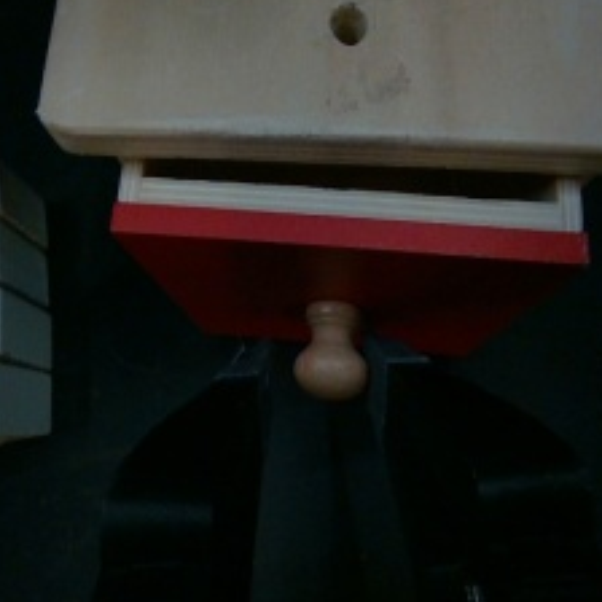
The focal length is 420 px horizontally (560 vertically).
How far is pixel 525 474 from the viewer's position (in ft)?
0.238

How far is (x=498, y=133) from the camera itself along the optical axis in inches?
3.25

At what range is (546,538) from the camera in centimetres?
7.1

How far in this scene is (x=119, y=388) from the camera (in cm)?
17.9

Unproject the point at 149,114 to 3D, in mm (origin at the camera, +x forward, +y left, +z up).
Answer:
(86, 31, 29)

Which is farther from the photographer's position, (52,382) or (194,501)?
(52,382)

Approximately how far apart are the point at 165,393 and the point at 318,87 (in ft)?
0.412

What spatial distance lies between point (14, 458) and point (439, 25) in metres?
0.198

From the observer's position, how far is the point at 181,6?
0.298 ft

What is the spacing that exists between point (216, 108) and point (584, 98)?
0.074 metres

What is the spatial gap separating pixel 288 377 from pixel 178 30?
109 millimetres

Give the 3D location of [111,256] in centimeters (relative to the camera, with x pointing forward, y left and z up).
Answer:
(19.2, 8.7, 1.5)

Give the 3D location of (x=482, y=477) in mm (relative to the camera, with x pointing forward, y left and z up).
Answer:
(72, -31, -23)

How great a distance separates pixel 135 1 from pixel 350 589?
0.154 m

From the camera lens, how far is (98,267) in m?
0.191

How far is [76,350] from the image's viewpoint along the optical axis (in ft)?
0.603

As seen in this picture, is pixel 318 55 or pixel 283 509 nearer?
pixel 318 55

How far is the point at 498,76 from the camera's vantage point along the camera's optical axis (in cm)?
8.5

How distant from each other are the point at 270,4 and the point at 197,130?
26 millimetres

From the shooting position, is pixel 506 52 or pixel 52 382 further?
pixel 52 382

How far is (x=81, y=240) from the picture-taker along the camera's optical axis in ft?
0.638
